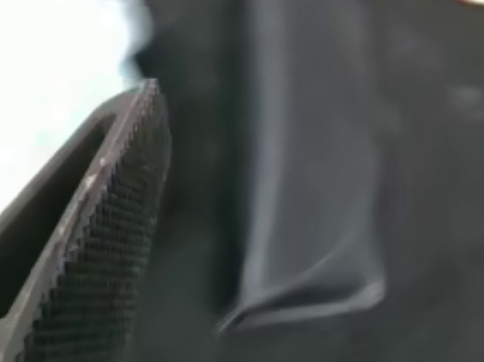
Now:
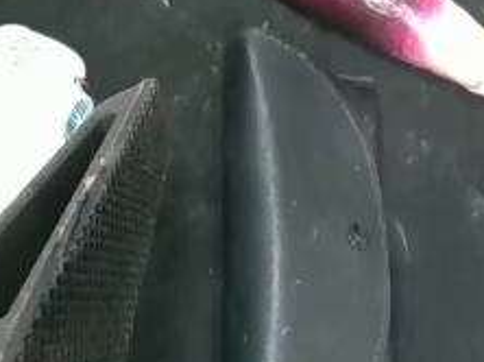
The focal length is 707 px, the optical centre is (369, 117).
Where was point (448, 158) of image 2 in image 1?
[436, 54]
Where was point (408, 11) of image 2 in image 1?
out of view
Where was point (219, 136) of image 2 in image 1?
[224, 17]
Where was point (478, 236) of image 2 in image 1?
[462, 125]
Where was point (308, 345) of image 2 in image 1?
[301, 188]
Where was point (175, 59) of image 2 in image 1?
out of view
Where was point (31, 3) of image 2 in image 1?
out of view
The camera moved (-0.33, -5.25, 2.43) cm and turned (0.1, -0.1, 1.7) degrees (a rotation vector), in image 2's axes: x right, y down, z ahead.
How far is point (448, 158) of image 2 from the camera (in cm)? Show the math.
In image 1: (436, 54)
Lens distortion: small
With the camera's turn undone = (436, 54) rotated by (-0.1, 0.1, -1.7) degrees = (435, 53)
Parallax in y = 53 - 158 = -105 px
Pixels from centre = 53 - 117 = -64 px
Depth = (focal length · move down - pixels from centre · move ahead) / parallax = (707 · (-5.25) - (-64) · 2.43) / (-105) = (-3711.75 - (-155.52)) / (-105) = -3556.23 / (-105) = 33.9 cm
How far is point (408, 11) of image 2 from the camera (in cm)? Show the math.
In image 1: out of view, so can't triangulate
Depth by eye ≈ 32.5 cm
